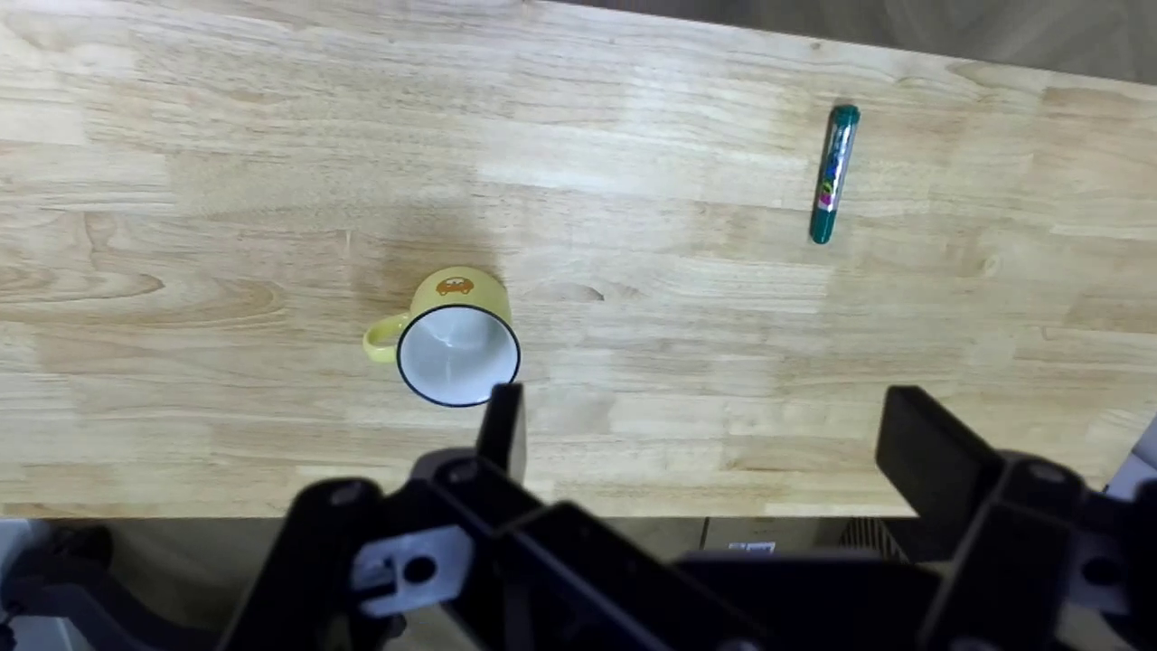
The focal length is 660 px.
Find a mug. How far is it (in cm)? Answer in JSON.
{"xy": [452, 346], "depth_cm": 57.7}
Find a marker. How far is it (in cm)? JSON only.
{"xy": [845, 114], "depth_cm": 54.1}
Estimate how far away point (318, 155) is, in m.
0.517
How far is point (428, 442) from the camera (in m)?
0.669
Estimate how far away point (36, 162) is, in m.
0.493
